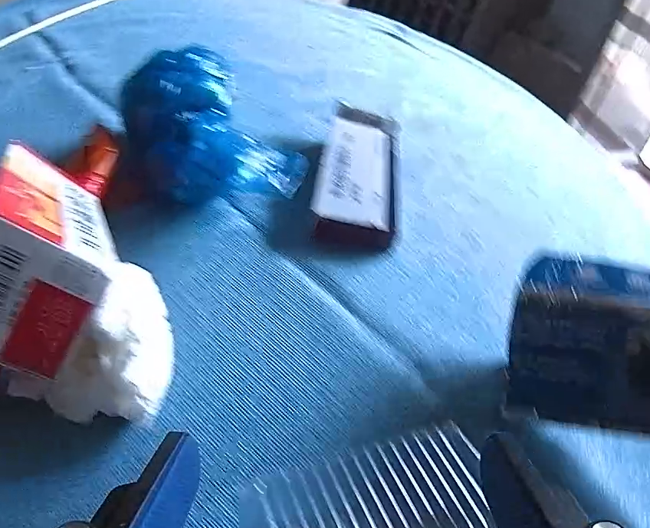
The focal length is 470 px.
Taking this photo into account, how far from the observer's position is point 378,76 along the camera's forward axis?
1.376ft

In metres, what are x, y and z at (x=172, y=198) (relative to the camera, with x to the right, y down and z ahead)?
(-0.079, -0.035, 0.233)

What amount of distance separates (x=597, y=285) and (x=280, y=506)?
0.148 metres

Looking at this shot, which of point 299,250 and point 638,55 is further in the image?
point 638,55

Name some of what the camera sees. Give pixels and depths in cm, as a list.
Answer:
- white wad (115, 351): 13.2 cm
- flat white box (356, 182): 25.5 cm

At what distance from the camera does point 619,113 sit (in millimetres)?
1500

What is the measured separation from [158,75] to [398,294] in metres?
0.170

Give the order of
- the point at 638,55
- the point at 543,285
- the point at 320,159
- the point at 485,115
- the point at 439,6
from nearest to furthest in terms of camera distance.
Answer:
the point at 543,285, the point at 320,159, the point at 485,115, the point at 638,55, the point at 439,6

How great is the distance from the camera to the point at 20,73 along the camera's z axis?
33.1 cm

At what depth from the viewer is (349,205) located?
24.1cm

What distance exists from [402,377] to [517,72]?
6.591 ft

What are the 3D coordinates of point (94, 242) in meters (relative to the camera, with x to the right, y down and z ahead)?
(-0.071, -0.008, 0.133)

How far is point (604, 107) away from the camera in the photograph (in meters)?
1.412

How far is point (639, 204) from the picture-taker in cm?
37.4

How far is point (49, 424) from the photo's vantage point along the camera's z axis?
0.476ft

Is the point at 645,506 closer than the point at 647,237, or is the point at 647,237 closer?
the point at 645,506

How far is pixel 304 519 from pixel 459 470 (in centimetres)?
6.4

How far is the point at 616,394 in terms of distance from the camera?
152 millimetres
